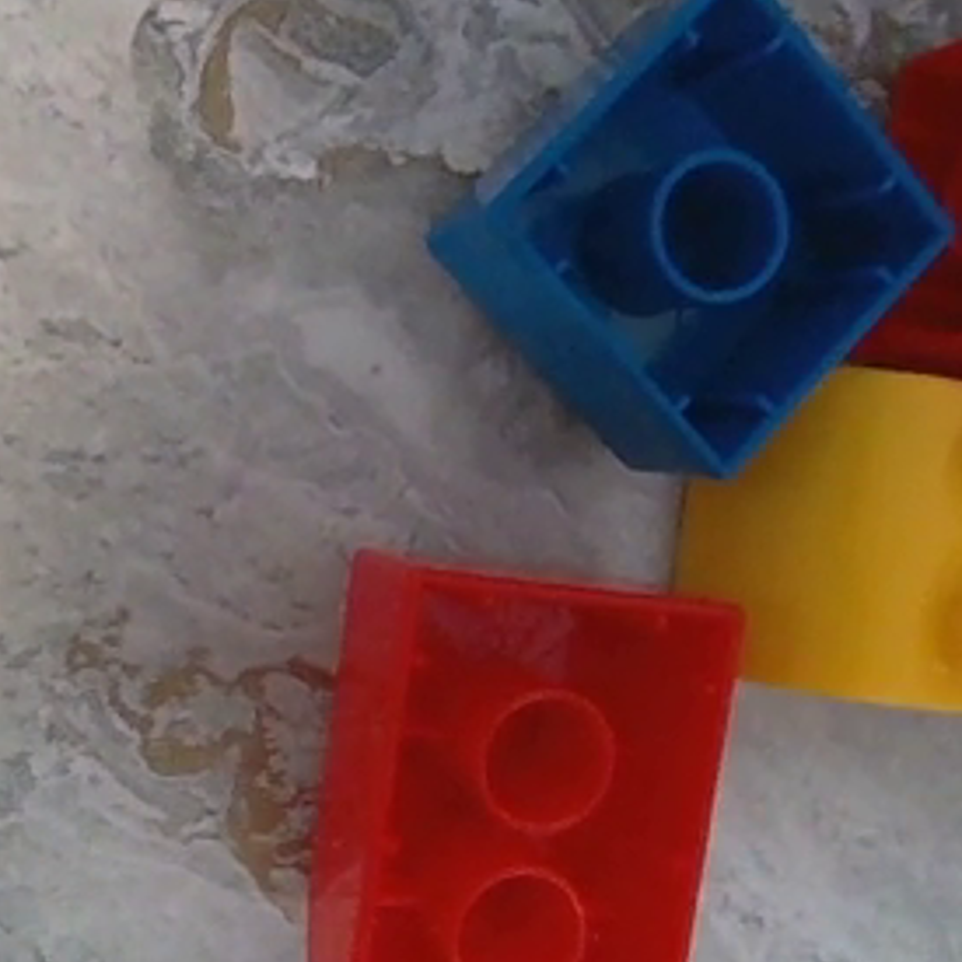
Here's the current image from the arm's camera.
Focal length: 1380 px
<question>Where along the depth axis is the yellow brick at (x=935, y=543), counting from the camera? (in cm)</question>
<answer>roughly 12.9 cm</answer>
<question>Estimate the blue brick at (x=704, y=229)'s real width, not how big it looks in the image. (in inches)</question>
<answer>roughly 1.4 in</answer>
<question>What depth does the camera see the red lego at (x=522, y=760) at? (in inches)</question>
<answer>roughly 5.0 in</answer>
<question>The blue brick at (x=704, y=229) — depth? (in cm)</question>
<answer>roughly 12.4 cm</answer>
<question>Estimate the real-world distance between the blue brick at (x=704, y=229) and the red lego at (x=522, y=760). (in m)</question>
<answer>roughly 0.051 m</answer>
